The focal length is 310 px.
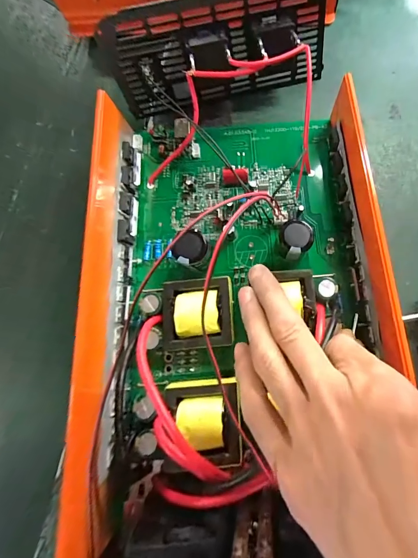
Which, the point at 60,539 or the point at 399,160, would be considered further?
the point at 399,160

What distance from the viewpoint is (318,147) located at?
24.1cm

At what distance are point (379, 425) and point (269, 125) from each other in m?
0.230

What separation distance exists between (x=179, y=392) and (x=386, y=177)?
23.9 cm

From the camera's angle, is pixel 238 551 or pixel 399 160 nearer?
pixel 238 551

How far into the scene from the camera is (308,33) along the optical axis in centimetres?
21.4

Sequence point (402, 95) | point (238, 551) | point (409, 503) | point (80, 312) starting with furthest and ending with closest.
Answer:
point (402, 95) > point (80, 312) > point (238, 551) > point (409, 503)

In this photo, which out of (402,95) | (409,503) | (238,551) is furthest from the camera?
(402,95)

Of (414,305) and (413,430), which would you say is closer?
(413,430)

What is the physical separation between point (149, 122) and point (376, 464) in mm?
301

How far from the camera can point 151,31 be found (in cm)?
21.2

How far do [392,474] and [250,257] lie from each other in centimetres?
15.7

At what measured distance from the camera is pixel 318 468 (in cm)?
14.1

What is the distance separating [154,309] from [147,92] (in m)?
0.186

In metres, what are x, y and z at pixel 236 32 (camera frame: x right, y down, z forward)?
(0.022, -0.205, 0.214)

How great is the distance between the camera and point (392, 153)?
240mm

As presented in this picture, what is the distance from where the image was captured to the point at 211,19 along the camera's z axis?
0.203m

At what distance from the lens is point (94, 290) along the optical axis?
0.218 metres

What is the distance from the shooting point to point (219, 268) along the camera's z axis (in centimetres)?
24.8

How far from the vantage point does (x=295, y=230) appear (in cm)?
19.8

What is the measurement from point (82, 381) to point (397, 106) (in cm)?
33.3

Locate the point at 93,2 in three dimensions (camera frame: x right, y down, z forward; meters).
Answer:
(-0.113, -0.272, 0.269)

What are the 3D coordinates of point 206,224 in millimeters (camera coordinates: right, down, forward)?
(1, -49, 252)
